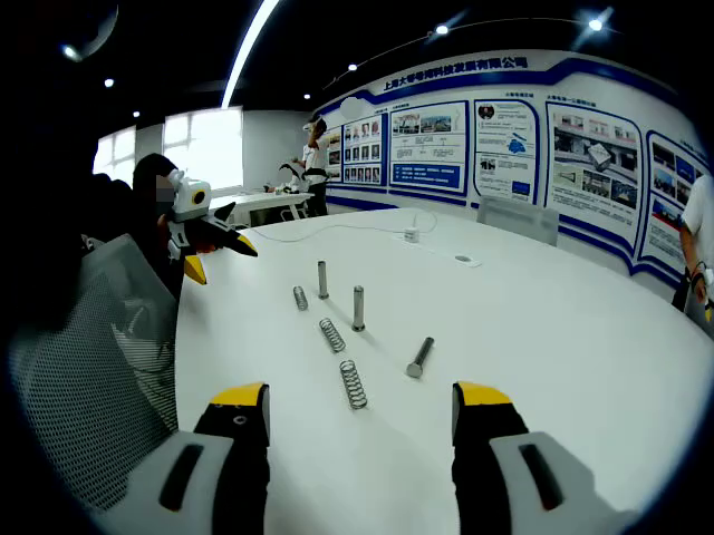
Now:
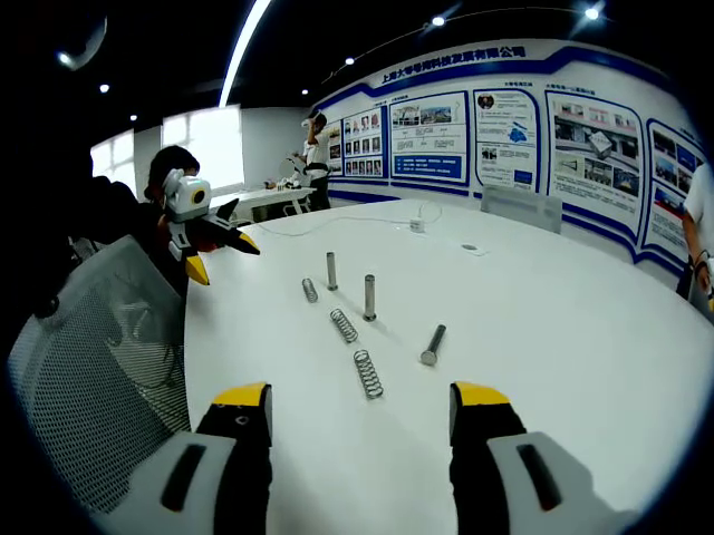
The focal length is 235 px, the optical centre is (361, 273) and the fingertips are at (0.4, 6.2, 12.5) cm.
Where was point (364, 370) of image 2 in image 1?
[349, 380]
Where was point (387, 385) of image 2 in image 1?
[372, 395]
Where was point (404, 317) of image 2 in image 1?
[393, 328]
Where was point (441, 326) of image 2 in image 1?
[430, 339]
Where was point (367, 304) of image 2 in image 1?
[356, 315]
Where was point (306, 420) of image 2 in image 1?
[293, 426]
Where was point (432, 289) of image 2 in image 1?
[422, 300]
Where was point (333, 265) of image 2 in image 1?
[324, 274]
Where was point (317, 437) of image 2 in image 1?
[304, 443]
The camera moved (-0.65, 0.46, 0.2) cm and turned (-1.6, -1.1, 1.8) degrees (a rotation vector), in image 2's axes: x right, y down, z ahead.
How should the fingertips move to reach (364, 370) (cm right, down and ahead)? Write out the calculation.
In image 1: (349, 380)
Lens distortion: small
Without the rotation = (349, 380) rotated by (1.6, 1.1, -1.8) degrees = (357, 372)
Disparity in x = 357 - 364 = -7 px, too small to triangulate
Estimated depth ≈ 21.0 cm
Right of the camera ≈ 0.3 cm
Down from the camera ≈ 9.2 cm
Offset = (right, down, depth) - fingertips = (0.3, 9.2, 21.0) - (0.4, 6.2, 12.5) = (-0.1, 3.0, 8.5) cm
Between the fingers? no
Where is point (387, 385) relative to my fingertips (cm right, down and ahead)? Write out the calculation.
In image 1: (372, 395)
Lens distortion: small
Without the rotation = (372, 395) rotated by (1.6, 1.1, -1.8) degrees = (380, 386)
Disparity in x = 380 - 387 = -7 px, too small to triangulate
Estimated depth ≈ 19.6 cm
Right of the camera ≈ 2.4 cm
Down from the camera ≈ 10.1 cm
Offset = (right, down, depth) - fingertips = (2.4, 10.1, 19.6) - (0.4, 6.2, 12.5) = (2.0, 3.9, 7.1) cm
Between the fingers? no
